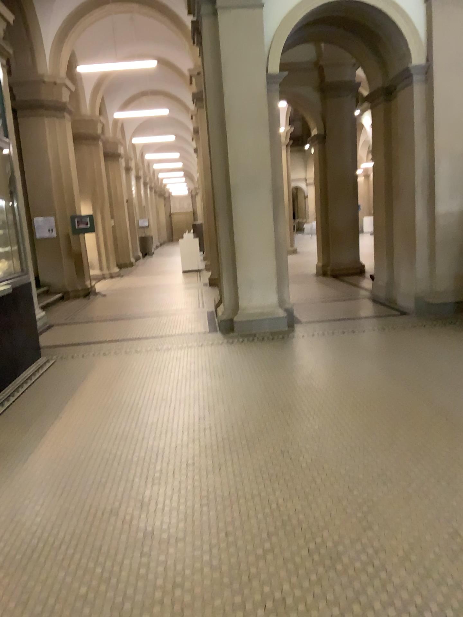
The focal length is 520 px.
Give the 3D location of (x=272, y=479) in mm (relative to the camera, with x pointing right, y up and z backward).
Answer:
(224, -968, -2879)

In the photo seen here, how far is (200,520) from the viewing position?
8.31 feet

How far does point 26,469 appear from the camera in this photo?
3.22 metres

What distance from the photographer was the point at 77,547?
2396 millimetres

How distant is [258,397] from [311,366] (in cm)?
92

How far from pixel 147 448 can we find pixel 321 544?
57.9 inches

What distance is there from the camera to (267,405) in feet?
13.2

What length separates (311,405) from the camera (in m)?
3.96

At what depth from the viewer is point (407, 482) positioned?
108 inches

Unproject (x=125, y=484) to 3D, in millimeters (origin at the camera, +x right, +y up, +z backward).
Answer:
(-611, -1015, -2939)

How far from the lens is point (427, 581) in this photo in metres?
2.03

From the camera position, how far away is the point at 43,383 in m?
4.91

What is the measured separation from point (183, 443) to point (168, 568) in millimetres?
1254

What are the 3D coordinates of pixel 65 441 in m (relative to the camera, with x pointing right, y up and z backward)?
(-1.17, -0.94, -3.60)

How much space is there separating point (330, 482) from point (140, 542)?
106cm

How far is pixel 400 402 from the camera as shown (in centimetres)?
390
